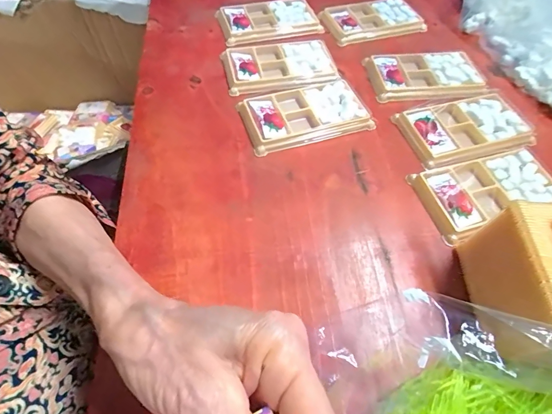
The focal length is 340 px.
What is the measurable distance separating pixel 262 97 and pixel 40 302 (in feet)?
0.94

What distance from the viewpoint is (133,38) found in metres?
0.66

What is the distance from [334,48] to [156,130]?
27.7cm

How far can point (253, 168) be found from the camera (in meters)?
0.35

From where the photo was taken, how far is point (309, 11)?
49.0 centimetres

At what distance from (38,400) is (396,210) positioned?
0.32m

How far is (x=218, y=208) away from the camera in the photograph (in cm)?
32.0

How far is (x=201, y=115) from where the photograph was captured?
38.8 centimetres

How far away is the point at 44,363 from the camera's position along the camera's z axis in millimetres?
250

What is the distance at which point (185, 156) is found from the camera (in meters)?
0.35

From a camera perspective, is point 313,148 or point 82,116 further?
point 82,116

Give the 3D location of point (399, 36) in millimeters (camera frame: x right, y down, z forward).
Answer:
(181, -250, 501)

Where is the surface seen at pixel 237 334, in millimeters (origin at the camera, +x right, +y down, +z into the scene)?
(-16, 51, 137)

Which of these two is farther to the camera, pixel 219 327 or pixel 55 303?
pixel 55 303

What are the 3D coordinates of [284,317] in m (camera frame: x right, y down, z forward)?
(0.003, 0.046, 0.143)

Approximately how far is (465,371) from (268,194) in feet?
0.69

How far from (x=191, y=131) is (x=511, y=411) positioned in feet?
1.16

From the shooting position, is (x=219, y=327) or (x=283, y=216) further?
(x=283, y=216)

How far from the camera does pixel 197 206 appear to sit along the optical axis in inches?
12.60

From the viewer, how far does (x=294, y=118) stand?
39.8cm

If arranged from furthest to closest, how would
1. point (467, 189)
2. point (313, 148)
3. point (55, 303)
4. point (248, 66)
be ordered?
point (248, 66), point (313, 148), point (467, 189), point (55, 303)

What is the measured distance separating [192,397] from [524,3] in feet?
2.11

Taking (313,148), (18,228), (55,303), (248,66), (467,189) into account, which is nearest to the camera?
(18,228)
